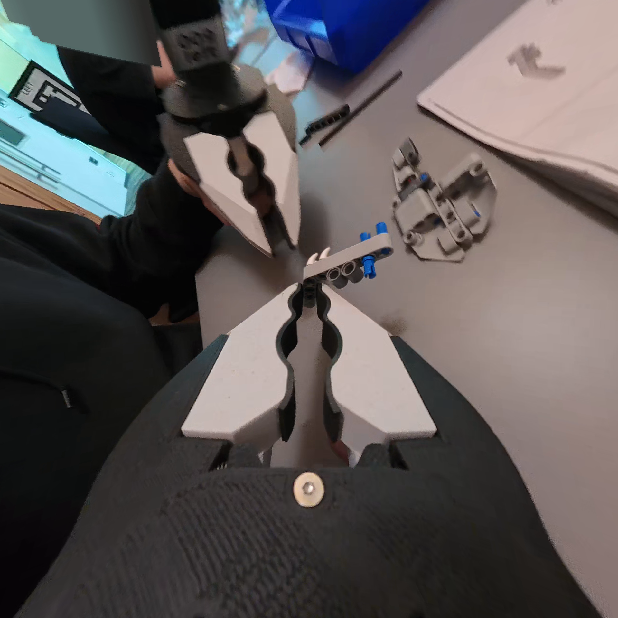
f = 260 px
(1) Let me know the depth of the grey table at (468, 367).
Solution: approx. 0.134 m
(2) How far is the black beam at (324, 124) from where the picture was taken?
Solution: approx. 0.285 m
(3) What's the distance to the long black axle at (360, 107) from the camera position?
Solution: approx. 0.260 m
